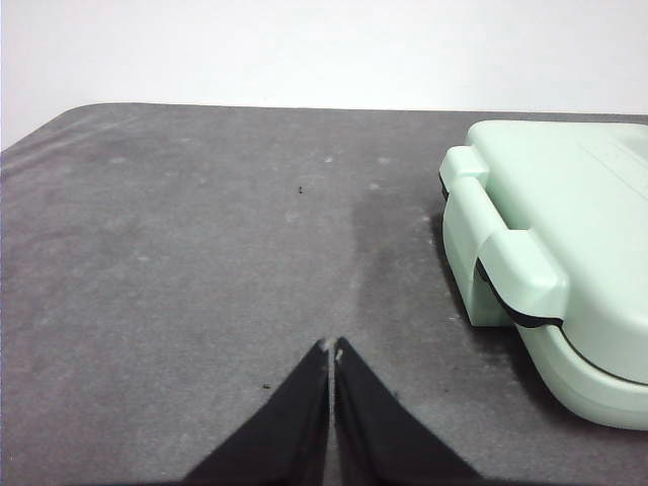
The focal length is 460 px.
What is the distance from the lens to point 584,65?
2.182 feet

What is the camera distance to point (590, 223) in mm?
240

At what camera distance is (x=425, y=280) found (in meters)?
0.34

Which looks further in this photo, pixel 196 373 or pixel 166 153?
pixel 166 153

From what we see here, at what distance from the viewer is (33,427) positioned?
0.23m

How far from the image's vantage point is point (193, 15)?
24.44 inches

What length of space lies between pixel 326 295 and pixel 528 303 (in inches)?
5.66

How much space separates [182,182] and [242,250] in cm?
14.6

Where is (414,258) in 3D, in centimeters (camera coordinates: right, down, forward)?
(6.5, 1.2, 36.1)

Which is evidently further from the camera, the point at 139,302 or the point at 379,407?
the point at 139,302

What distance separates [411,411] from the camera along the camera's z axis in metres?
0.24

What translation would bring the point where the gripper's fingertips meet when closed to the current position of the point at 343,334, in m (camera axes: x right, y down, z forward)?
(0.007, 0.028, 0.169)

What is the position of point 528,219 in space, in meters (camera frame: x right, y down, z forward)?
(0.110, -0.014, 0.259)

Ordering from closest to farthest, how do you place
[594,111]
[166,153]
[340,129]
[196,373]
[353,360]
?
[353,360]
[196,373]
[166,153]
[340,129]
[594,111]

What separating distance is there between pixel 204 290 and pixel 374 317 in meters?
0.12

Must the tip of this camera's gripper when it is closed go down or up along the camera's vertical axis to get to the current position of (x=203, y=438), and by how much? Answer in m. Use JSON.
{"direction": "down", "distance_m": 0.068}

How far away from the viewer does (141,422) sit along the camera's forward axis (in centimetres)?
23.7

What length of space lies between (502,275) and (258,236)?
0.705ft

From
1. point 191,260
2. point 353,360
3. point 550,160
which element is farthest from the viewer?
point 191,260

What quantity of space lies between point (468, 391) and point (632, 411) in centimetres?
7.9

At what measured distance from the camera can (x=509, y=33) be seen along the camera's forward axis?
639mm

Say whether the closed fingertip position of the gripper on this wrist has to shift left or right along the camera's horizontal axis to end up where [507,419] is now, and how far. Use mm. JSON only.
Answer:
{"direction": "right", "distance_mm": 91}

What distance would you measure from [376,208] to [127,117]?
412mm

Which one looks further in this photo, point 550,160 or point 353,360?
point 550,160

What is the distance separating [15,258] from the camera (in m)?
0.35

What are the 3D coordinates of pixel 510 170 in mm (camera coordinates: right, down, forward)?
(117, -47, 300)

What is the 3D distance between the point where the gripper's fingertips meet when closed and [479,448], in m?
0.15
